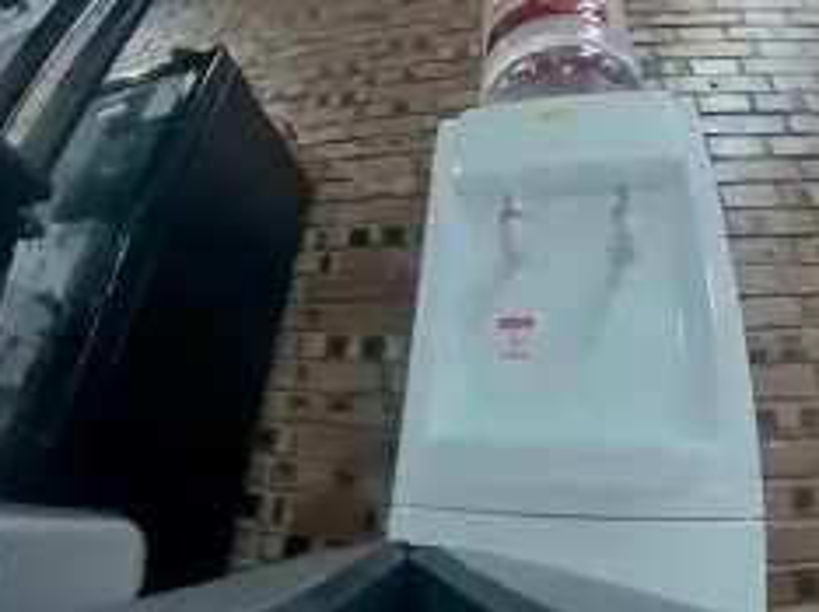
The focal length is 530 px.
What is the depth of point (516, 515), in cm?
38.6
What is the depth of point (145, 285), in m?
0.637
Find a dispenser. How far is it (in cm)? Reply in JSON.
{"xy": [582, 340], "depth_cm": 46.8}
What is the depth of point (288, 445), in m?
0.881
